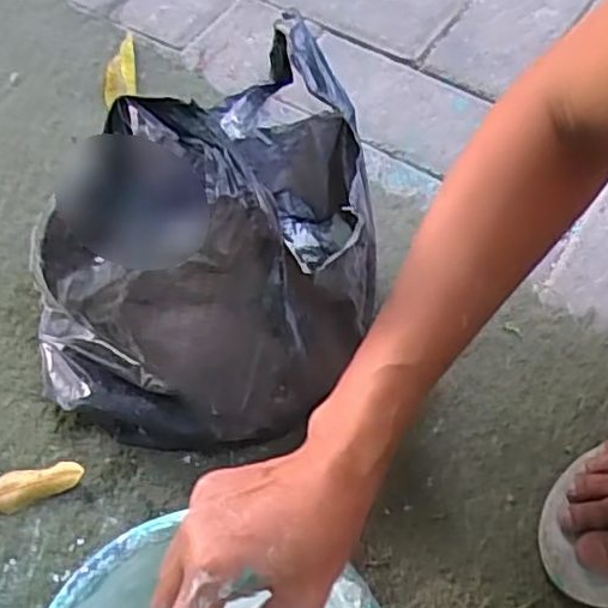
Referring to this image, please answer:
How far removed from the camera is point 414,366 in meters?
0.358

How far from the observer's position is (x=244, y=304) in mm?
426

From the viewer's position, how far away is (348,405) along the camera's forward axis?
368 mm

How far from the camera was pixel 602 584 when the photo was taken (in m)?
0.451

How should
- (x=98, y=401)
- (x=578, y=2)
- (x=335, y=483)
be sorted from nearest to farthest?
1. (x=335, y=483)
2. (x=98, y=401)
3. (x=578, y=2)

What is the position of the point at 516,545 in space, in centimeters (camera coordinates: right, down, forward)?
(13.9, 15.8, 47.8)

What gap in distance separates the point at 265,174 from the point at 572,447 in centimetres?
28.8

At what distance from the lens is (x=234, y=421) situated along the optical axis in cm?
47.7

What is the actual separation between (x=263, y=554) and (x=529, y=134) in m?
0.225

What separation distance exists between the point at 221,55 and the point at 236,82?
1.70 inches

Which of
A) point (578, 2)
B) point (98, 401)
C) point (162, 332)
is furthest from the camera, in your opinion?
point (578, 2)

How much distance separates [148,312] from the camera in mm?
431

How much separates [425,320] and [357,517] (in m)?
0.099

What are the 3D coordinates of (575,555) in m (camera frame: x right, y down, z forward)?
(0.169, 0.157, 0.455)

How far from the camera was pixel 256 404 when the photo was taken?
472mm

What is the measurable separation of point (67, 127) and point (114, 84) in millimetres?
59

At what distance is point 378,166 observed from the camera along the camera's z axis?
653 millimetres

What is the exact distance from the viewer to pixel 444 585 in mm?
467

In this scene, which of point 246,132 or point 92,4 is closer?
point 246,132

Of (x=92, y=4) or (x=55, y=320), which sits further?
(x=92, y=4)

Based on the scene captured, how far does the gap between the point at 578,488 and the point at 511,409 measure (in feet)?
0.248

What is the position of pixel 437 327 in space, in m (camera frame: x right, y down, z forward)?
(0.065, 0.012, 0.358)
